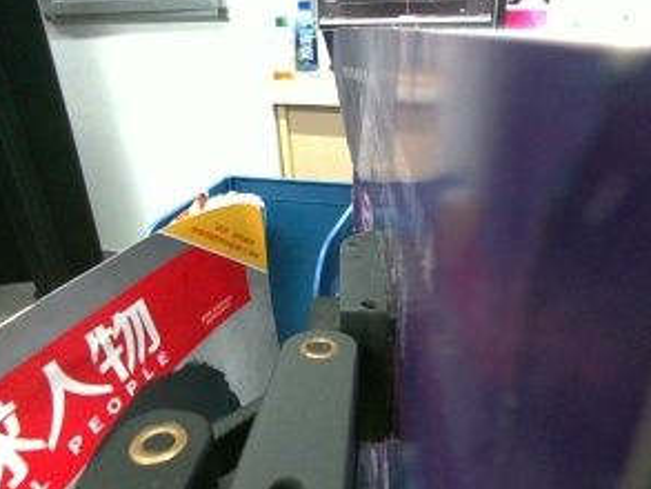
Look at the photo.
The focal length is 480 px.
(1) At what distance from the camera does the red-and-grey magazine seen at column 78, row 374 appear? (in metres) Number only.
Solution: 0.19
(2) Now find how far the spot at column 343, row 156 is from the spot at column 229, row 274. (in metres) Number only.
Solution: 1.24
(3) Work out how far the spot at column 69, row 232 is from the camera's viewpoint. (in metres) Number only.
Solution: 1.58
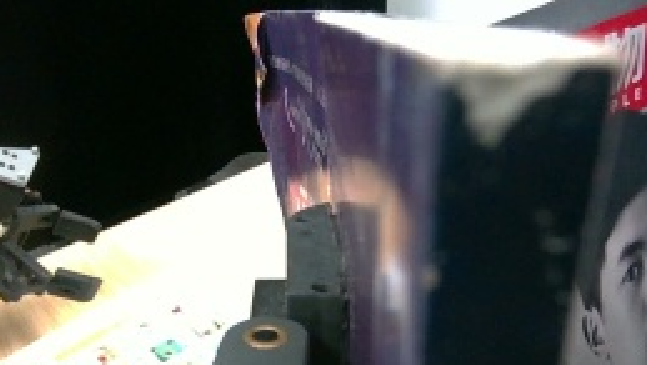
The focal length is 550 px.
(4) At what distance from the camera does the spot at column 3, row 253 appear? (in metres) Number only.
Solution: 0.43
(5) Now find how far the spot at column 66, row 316 is from the spot at column 3, row 253. (in metres) Number only.
Solution: 0.09
(6) Work out how far the spot at column 131, row 78 is from the camera's viewpoint. (in metres) Number only.
Solution: 1.52
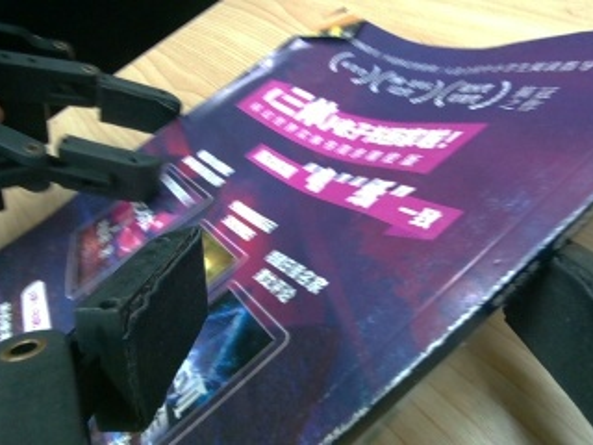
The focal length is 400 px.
(7) At what distance from the camera does the magazine seen at column 375, row 167 appear? (in metres) Number only.
Solution: 0.15
(8) Now find how far the spot at column 267, row 119 is from the spot at column 330, row 169. (in metres) Number only.
Solution: 0.05
(9) Work out how far the spot at column 138, row 69 is from the camera's viewpoint. (in metres) Number only.
Solution: 0.37
